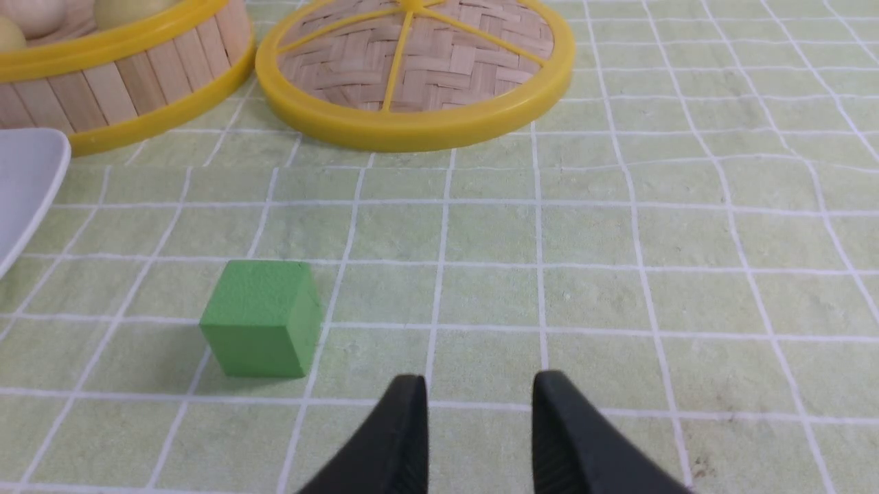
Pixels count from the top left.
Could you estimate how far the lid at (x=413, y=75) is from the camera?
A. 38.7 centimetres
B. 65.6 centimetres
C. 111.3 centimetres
A
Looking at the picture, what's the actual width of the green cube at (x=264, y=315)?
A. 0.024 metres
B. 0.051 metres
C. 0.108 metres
B
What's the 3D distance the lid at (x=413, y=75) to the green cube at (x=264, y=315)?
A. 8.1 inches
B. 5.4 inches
A
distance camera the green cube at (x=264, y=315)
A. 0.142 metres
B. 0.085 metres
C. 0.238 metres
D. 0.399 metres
C
